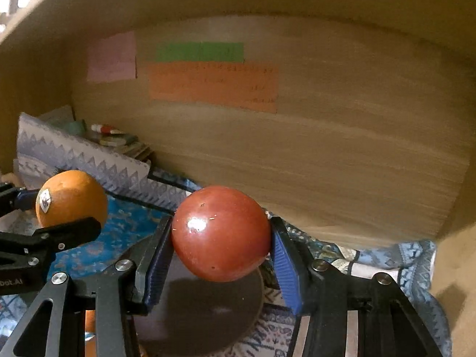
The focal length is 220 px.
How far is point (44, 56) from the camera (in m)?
0.324
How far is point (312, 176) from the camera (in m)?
0.288
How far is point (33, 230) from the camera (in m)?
0.299
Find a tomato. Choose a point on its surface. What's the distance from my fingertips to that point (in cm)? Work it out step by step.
Where the fingertips would meet: pixel (222, 229), depth ≈ 12.9 cm
Tomato: pixel (221, 232), depth ≈ 9.0 cm
Forward = object depth - fingertip depth = 9.0 - 12.9 = -3.9 cm
Right of the fingertips ≈ -0.1 cm
Down from the fingertips ≈ -1.0 cm
Distance = sqrt(forward^2 + right^2 + down^2) = sqrt((-3.9)^2 + (-0.1)^2 + (-1.0)^2) = 4.0 cm
